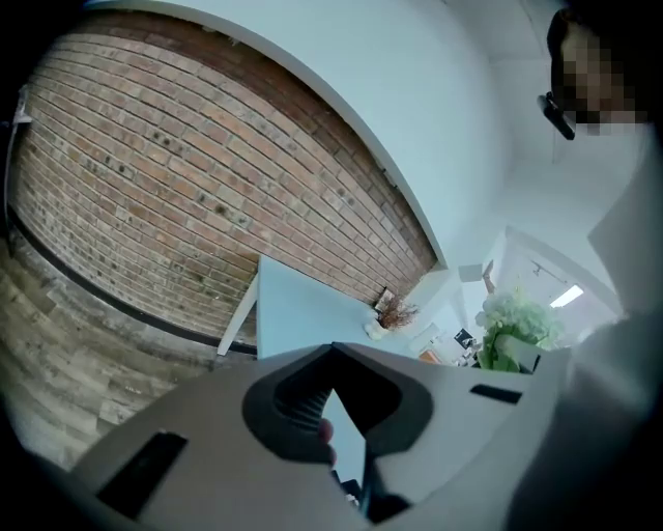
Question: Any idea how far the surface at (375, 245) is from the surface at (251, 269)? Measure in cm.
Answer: 69.8 cm

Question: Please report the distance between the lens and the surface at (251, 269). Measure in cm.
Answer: 70.2 cm

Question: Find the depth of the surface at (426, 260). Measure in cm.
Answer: 121.4 cm

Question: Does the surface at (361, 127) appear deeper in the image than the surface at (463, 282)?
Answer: No

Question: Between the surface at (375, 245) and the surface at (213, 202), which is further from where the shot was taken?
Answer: The surface at (375, 245)

